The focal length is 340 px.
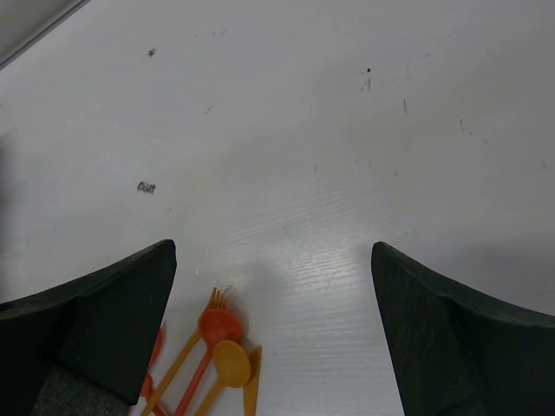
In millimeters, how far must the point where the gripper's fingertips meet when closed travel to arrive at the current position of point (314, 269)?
139

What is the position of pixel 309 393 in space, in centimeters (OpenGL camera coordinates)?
(1.9, -14.9, -26.9)

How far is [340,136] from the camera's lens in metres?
0.29

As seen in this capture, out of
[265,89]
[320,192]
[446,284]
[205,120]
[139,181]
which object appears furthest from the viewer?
[139,181]

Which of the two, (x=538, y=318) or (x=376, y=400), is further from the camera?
(x=376, y=400)

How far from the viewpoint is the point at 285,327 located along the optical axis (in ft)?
0.94

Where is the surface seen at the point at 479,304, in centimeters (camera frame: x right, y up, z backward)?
(4.5, -2.3, -7.9)

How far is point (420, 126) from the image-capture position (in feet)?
0.85

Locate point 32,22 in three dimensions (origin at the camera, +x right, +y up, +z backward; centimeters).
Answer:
(-42.8, 31.0, -57.0)

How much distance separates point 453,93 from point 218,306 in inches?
10.40

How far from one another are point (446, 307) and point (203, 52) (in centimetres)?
37.2

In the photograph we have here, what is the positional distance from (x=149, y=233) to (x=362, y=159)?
0.24 metres

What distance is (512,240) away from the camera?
222 millimetres

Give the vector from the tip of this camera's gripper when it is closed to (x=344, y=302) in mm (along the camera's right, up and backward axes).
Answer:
(52, -57, -117)

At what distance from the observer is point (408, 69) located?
0.878ft

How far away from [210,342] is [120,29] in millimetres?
414

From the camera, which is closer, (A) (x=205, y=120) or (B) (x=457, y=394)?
(B) (x=457, y=394)

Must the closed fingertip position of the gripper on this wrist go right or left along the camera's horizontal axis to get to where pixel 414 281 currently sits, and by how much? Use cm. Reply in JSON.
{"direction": "right", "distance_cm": 4.3}

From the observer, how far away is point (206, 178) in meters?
0.34

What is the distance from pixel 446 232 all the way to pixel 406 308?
156 millimetres

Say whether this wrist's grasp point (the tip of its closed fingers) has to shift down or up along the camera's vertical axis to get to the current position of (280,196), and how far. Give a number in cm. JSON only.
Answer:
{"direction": "up", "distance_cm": 2.7}

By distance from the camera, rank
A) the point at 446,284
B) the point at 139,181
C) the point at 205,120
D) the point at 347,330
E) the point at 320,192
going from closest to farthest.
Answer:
the point at 446,284
the point at 347,330
the point at 320,192
the point at 205,120
the point at 139,181

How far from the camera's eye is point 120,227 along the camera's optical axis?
39.4cm

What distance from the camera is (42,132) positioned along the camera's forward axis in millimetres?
501

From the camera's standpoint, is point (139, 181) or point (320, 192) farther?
point (139, 181)

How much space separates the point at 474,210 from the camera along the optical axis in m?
0.23

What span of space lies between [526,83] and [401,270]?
0.669 ft
